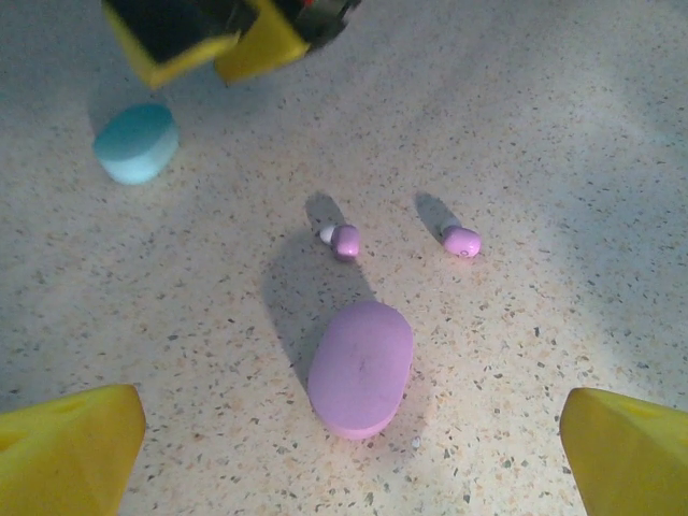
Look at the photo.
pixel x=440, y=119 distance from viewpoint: 31.4 centimeters
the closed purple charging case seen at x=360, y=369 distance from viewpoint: 17.3 centimeters
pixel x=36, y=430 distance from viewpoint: 7.4 centimeters
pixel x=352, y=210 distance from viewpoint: 26.0 centimeters
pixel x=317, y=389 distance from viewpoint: 17.0 centimeters
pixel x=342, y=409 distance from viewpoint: 16.5 centimeters
